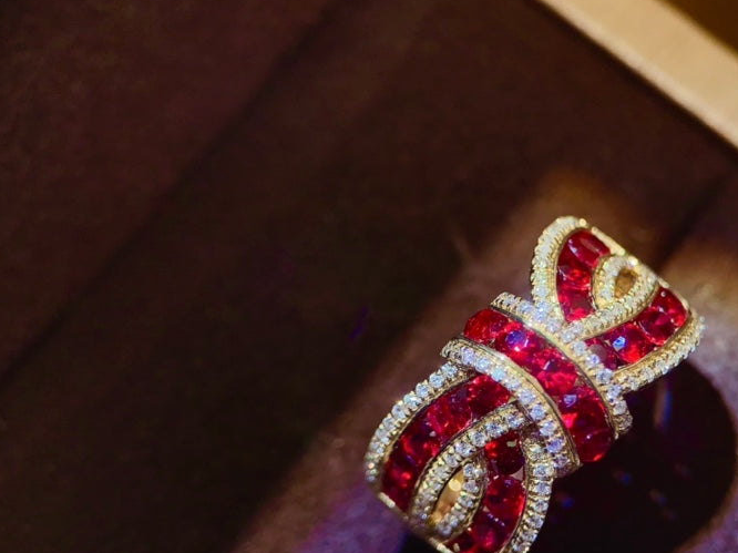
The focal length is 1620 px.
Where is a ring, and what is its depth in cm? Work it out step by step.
Location: (529, 400)
Opposite edges: (418, 532), (639, 264)
Size in pixels = sqrt((639 - 418)**2 + (532 - 264)**2) = 347 px
Physical size ~ 2.0 cm
Distance from the camera = focal length * physical size / size in pixels = 1620 * 2.0 / 347 = 9.3 cm
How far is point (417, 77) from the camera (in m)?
0.101
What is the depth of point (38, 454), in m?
0.096
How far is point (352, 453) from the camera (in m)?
0.099
